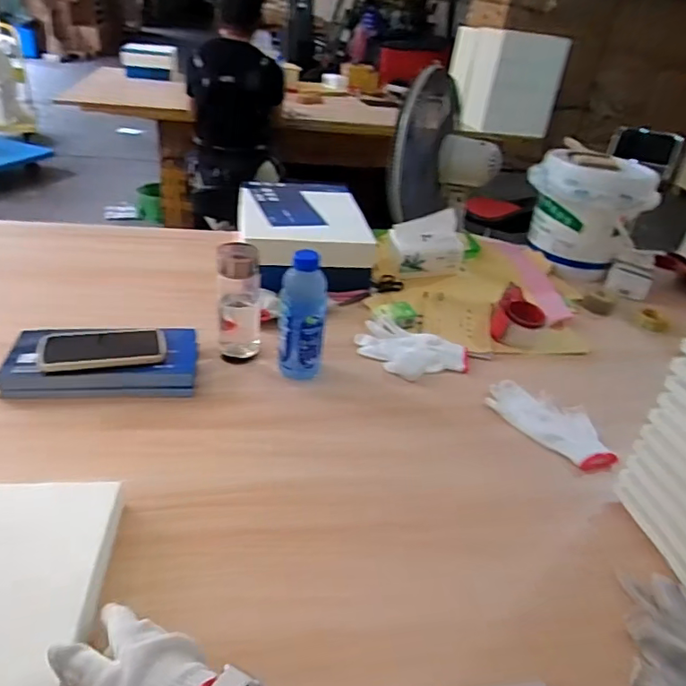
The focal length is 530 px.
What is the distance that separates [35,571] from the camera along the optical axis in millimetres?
484

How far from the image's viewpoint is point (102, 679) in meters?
0.39

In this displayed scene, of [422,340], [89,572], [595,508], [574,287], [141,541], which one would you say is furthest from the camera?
[574,287]

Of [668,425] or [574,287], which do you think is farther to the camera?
[574,287]

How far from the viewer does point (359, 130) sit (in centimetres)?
236.8

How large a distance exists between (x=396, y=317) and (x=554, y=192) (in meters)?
0.59

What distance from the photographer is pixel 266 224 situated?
3.592 ft

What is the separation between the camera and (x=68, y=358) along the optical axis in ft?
2.45

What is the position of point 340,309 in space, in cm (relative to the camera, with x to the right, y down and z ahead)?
(-0.4, -6.6, 103.2)

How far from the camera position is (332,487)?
0.59m

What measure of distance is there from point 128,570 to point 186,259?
2.173 feet

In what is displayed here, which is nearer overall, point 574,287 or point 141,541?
point 141,541

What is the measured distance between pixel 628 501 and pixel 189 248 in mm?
896

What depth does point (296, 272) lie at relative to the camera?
0.76 metres

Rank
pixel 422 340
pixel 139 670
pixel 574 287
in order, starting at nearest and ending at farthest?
1. pixel 139 670
2. pixel 422 340
3. pixel 574 287

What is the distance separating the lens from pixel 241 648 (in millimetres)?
500

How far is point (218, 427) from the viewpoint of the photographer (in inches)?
28.34

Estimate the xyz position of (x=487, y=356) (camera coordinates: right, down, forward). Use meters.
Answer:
(0.261, 0.025, 0.953)

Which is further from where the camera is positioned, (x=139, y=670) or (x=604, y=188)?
(x=604, y=188)

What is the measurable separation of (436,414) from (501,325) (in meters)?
0.28

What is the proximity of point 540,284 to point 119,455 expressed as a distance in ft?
3.06

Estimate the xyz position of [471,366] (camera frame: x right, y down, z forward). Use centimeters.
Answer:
(23.0, 4.3, 94.7)

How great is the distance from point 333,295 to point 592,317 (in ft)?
1.84
